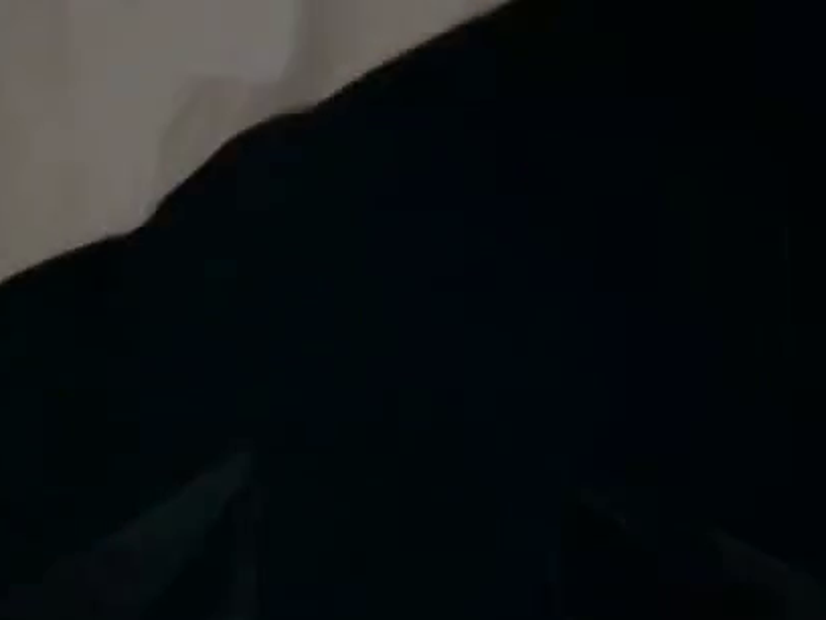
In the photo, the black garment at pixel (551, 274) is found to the right of the gripper.
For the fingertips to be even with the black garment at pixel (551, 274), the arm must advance 11 centimeters.
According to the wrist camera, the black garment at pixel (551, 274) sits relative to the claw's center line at 1 centimeter up.
